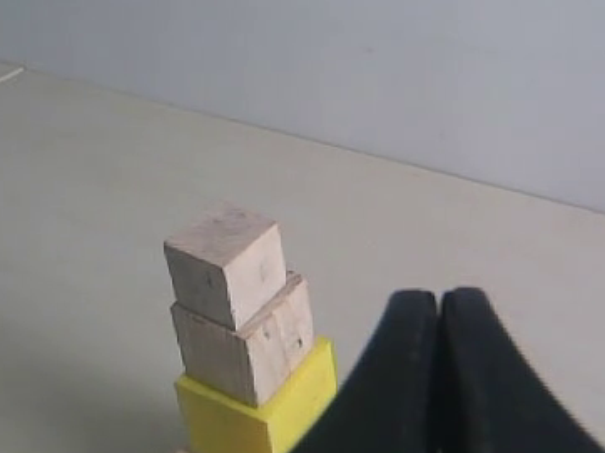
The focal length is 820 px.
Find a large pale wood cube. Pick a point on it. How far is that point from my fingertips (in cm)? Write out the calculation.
Where the fingertips would meet: pixel (438, 353), depth ≈ 12.0 cm
Large pale wood cube: pixel (224, 261), depth ≈ 37.6 cm
Forward = object depth - fingertip depth = 37.6 - 12.0 = 25.6 cm
Right of the fingertips ≈ -9.4 cm
Down from the fingertips ≈ 3.0 cm
Straight-line distance = sqrt(forward^2 + right^2 + down^2) = sqrt(25.6^2 + (-9.4)^2 + 3.0^2) = 27.4 cm
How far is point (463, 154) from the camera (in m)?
0.821
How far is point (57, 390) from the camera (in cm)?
61.4
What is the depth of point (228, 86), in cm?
93.2
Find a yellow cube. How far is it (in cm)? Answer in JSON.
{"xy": [239, 438], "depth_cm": 42.9}
